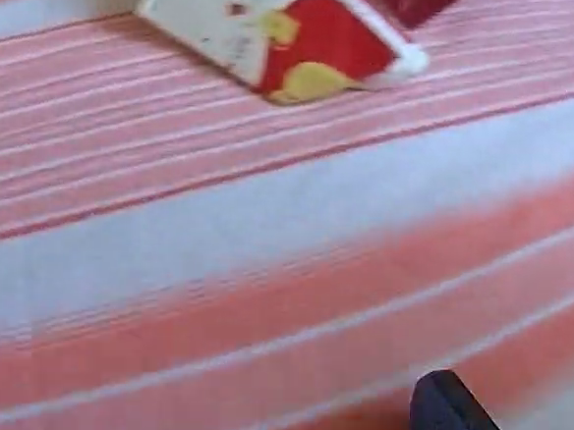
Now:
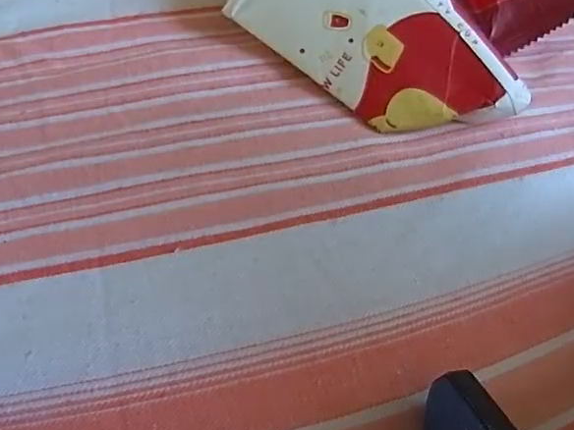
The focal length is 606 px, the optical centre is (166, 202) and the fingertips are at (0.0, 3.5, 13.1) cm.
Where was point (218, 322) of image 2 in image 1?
[123, 274]
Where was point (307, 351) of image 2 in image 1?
[200, 296]
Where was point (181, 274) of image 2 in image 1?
[92, 236]
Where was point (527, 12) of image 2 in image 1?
out of view
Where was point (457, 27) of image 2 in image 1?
[346, 3]
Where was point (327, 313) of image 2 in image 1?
[220, 262]
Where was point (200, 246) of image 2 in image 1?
[109, 212]
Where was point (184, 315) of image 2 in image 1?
[93, 270]
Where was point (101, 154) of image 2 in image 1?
[29, 143]
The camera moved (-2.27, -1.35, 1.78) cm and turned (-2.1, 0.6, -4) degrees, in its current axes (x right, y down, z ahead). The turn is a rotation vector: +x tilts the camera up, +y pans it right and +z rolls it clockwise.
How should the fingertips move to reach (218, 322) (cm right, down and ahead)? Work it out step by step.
In image 1: (123, 274)
Lens distortion: small
With the camera's turn undone = (123, 274) rotated by (2.1, -0.6, 4) degrees = (113, 248)
Disparity in x = 113 - 218 = -105 px
Pixels from centre = 113 - 166 = -53 px
Depth = (focal length × move right - pixels from centre × move ahead) / disparity = (606 × (-2.27) - (-53) × 1.78) / (-105) = (-1375.62 - (-94.34)) / (-105) = -1281.28 / (-105) = 12.2 cm
Right of the camera = (x - centre x) × depth / focal length = (218 - 166) × 12.2 / 606 = 1.0 cm
Down from the camera = (y - centre y) × depth / focal length = (322 - 202) × 12.2 / 606 = 2.4 cm
From the fingertips = (right, down, depth) - fingertips = (1.0, 2.4, 12.2) - (0.0, 3.5, 13.1) = (1.0, -1.1, -0.9) cm
Between the fingers? maybe
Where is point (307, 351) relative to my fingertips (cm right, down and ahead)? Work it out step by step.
In image 1: (200, 296)
Lens distortion: small
With the camera's turn undone = (200, 296) rotated by (2.1, -0.6, 4) degrees = (188, 275)
Disparity in x = 188 - 307 = -119 px
Pixels from centre = 188 - 166 = 22 px
Depth = (focal length × move right - pixels from centre × move ahead) / disparity = (606 × (-2.27) - 22 × 1.78) / (-119) = (-1375.62 - 39.16) / (-119) = -1414.78 / (-119) = 11.9 cm
Right of the camera ≈ 2.9 cm
Down from the camera ≈ 3.1 cm
From the fingertips = (right, down, depth) - fingertips = (2.9, 3.1, 11.9) - (0.0, 3.5, 13.1) = (2.9, -0.4, -1.2) cm
Between the fingers? maybe
